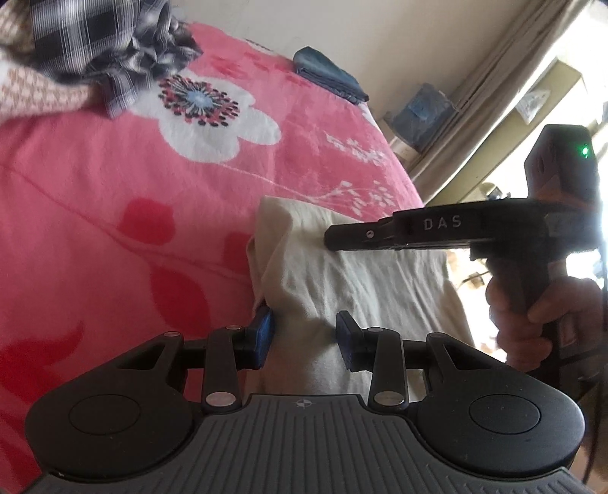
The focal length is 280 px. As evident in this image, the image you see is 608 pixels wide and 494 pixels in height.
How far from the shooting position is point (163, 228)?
204mm

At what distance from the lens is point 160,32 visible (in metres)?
0.250

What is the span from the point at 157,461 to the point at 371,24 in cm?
177.9

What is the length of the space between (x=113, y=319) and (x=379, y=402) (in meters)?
0.158

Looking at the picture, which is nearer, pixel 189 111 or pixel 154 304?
pixel 154 304

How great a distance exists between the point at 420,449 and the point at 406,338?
17.5cm

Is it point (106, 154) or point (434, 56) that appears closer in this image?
point (106, 154)

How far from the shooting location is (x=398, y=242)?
0.170 meters

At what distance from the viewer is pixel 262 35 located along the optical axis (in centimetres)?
122.0

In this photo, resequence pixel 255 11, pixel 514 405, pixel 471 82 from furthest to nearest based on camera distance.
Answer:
pixel 471 82 → pixel 255 11 → pixel 514 405

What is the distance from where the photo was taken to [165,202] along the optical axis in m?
0.220

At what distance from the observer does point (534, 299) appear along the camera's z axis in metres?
0.133

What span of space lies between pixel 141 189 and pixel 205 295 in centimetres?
10.9

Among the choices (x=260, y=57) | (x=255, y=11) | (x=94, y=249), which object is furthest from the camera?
(x=255, y=11)

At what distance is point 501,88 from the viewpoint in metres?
1.130

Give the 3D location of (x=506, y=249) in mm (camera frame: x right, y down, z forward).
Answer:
(118, -1, 136)

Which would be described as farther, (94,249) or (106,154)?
(106,154)

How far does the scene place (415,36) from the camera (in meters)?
1.219

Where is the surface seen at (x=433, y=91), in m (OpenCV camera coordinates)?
(0.761, -0.938, 1.365)

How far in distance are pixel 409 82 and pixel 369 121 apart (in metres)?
1.131

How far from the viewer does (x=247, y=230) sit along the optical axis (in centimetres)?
25.6

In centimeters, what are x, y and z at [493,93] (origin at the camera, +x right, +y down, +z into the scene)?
(107.7, -89.9, 117.9)

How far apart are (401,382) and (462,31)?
6.462 ft
